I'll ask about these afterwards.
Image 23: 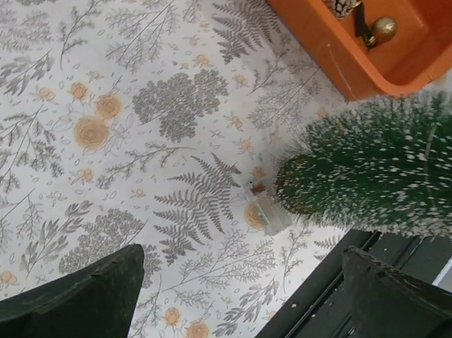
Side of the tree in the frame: right.
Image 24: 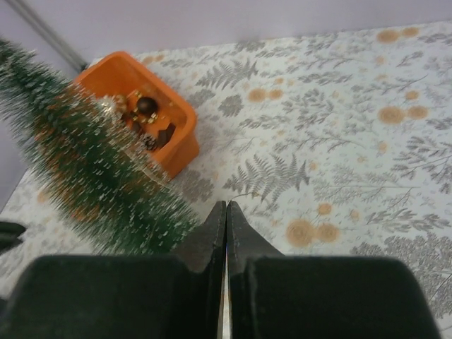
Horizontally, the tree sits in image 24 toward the left.
